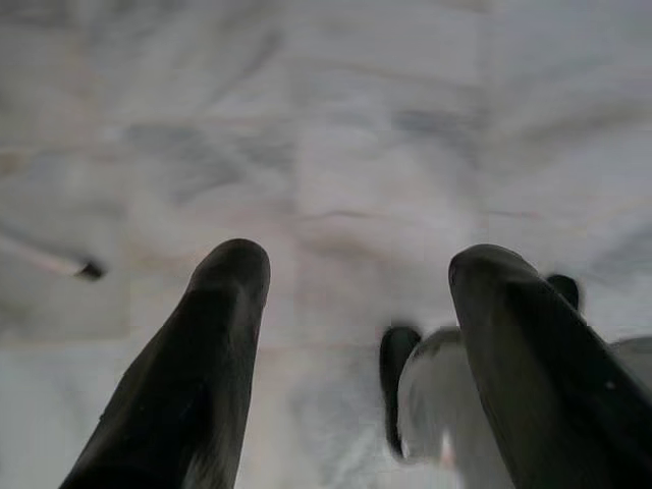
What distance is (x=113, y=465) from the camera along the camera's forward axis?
2.09 inches

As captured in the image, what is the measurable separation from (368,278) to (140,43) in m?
0.651

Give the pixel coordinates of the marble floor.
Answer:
(336, 154)

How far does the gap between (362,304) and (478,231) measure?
0.682 ft

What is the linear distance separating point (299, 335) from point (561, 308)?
59.0cm

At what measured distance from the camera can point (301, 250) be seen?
63.7 cm

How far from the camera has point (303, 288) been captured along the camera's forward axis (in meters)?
0.637

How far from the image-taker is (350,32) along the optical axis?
744mm

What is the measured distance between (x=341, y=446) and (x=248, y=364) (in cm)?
62.9

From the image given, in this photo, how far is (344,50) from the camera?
730mm

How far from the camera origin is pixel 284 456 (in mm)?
641

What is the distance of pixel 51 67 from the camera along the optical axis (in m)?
0.828

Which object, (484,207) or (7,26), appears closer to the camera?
(484,207)

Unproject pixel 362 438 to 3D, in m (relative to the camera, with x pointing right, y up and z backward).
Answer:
(0.048, -0.299, -0.636)

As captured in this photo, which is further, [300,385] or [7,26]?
[7,26]

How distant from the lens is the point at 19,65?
2.729 ft

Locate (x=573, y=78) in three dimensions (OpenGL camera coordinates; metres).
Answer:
(0.415, 0.284, -0.705)

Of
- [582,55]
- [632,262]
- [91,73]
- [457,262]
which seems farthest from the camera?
[91,73]
